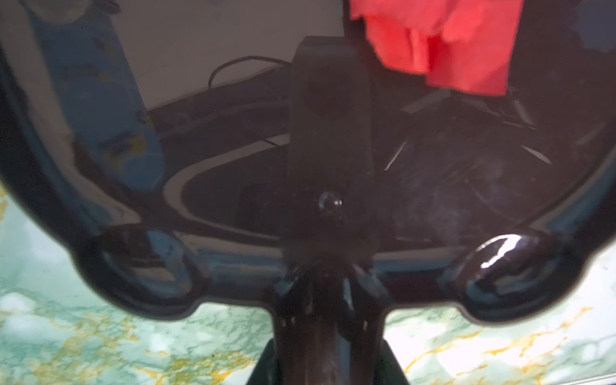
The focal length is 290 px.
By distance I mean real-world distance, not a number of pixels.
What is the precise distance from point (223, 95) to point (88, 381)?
0.497ft

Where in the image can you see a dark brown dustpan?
(205,123)

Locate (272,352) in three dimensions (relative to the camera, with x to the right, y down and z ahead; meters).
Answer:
(-0.009, 0.039, 0.079)

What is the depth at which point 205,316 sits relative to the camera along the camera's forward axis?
12.8cm

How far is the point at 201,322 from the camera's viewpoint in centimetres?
13.0

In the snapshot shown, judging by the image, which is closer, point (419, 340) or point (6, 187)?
point (6, 187)

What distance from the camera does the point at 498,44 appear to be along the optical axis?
5.8 centimetres

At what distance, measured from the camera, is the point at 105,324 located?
13.3 centimetres

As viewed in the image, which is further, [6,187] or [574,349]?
[574,349]

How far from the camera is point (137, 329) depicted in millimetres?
134

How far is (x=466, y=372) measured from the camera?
136 millimetres

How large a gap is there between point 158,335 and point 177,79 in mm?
105

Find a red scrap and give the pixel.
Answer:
[442, 9]

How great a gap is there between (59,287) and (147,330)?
0.122ft

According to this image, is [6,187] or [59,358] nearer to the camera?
[6,187]

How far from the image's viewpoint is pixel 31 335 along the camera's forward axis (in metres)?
0.14

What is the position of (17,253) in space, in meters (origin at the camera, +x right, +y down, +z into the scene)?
(-0.108, 0.021, 0.119)

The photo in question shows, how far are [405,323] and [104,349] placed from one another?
13.4 cm

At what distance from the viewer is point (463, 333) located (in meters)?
0.13
